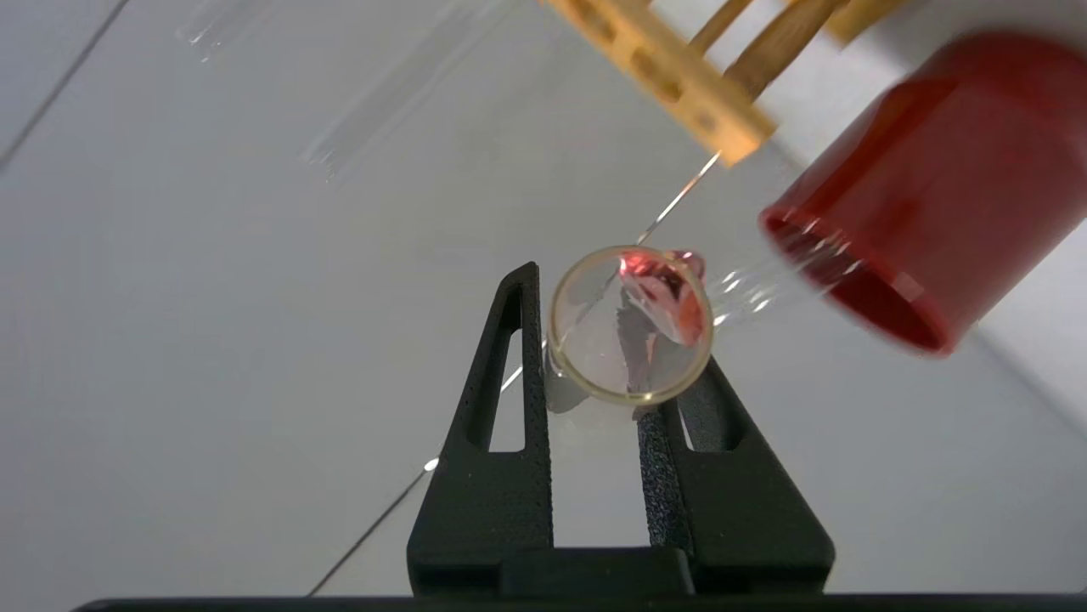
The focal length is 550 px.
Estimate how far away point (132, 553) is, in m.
0.452
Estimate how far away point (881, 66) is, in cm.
24.0
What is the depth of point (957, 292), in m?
0.171
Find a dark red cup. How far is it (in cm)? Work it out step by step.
Position in the image: (945, 185)
Edges: (877, 99), (1038, 261)
Apparent size = sqrt((1038 - 877)^2 + (261 - 99)^2) = 228 px
Real size ≈ 7.5 cm
Depth = focal length * real size / apparent size = 550 * 7.5 / 228 = 18.1 cm
